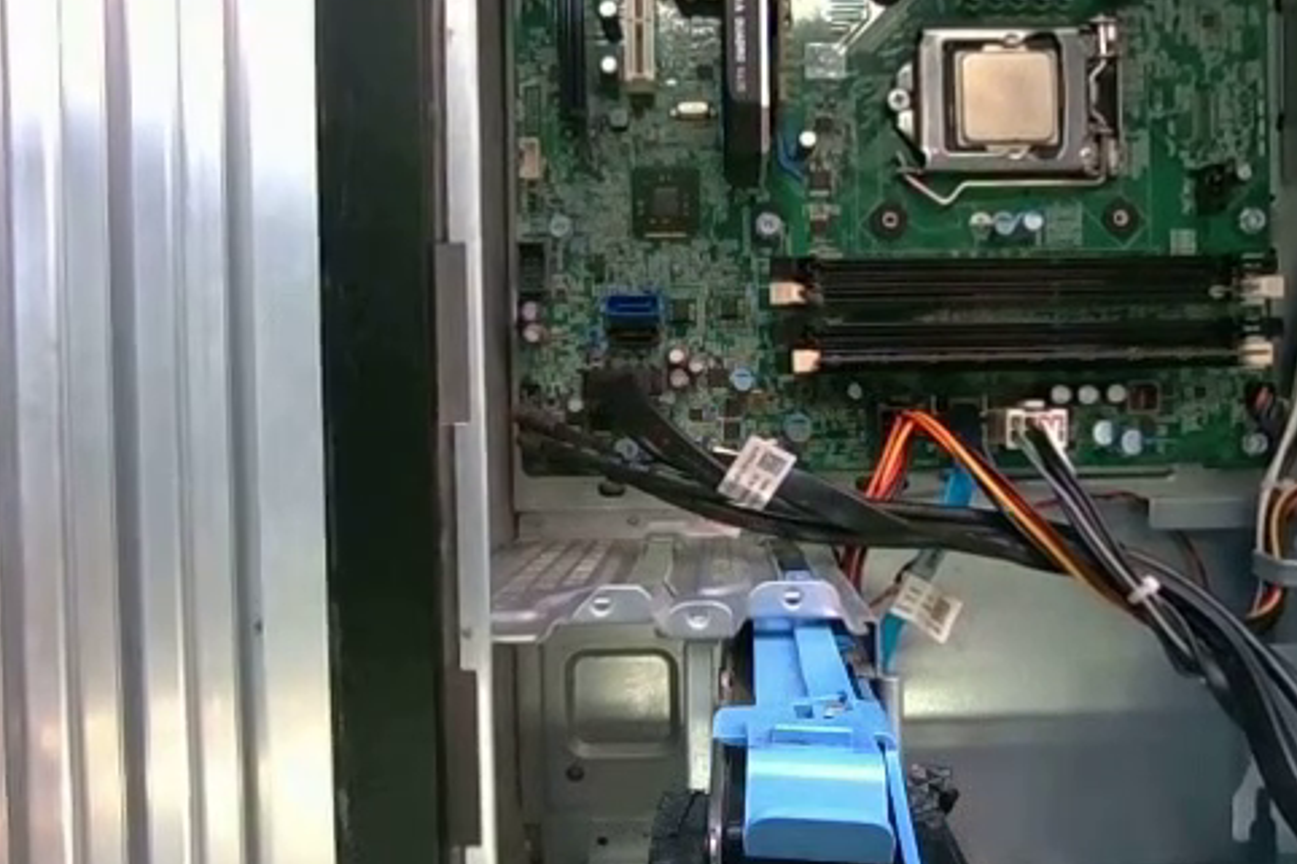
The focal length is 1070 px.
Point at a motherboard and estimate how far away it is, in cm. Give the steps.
Position in the image: (892, 114)
Edge pixels: (517, 119), (1271, 113)
Apparent size = √((1271 - 517)² + (119 - 113)²) = 754 px
Actual size ≈ 24.4 cm
Distance = focal length · actual size / apparent size = 1070 · 24.4 / 754 = 34.6 cm
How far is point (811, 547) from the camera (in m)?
0.299
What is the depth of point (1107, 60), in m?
0.341
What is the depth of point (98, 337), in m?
0.354
